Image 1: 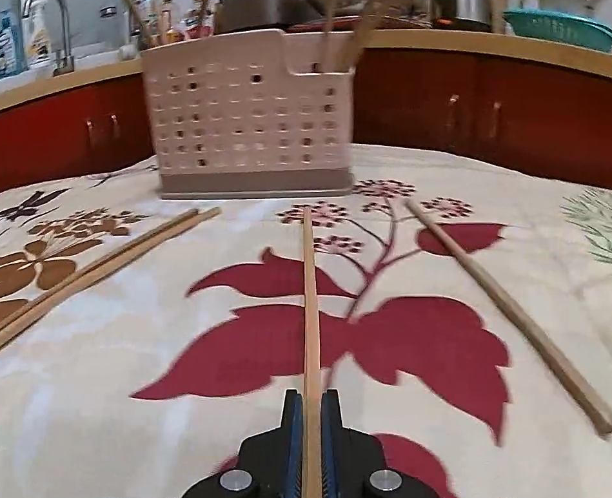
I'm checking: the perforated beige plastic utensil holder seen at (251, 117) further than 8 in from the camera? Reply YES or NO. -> YES
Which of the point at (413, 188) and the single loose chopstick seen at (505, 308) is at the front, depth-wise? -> the single loose chopstick seen at (505, 308)
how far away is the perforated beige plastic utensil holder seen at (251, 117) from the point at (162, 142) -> 3.6 in
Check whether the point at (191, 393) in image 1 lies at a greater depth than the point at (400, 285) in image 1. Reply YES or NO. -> NO
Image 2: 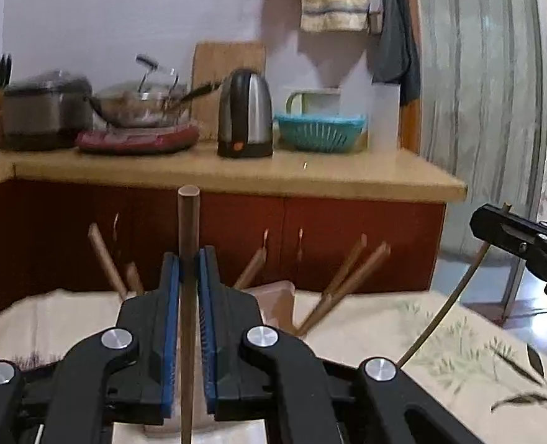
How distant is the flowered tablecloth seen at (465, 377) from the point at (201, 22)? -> 52.0 in
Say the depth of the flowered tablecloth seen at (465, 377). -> 18.9 in
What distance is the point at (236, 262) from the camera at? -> 34.2 in
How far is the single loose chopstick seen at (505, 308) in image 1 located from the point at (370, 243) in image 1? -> 4.0 in
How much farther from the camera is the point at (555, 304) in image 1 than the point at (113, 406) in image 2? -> 4.8 in
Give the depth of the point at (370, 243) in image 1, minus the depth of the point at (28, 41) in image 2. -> -39.3 in
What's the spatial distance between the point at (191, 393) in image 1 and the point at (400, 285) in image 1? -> 4.8 in
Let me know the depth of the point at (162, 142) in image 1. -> 13.7 in
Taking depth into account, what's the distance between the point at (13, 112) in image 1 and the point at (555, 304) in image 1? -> 38.4 in
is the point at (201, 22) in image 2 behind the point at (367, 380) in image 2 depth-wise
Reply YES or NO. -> YES
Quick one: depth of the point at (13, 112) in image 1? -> 26.1 in
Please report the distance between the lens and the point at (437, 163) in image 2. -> 62.8 in
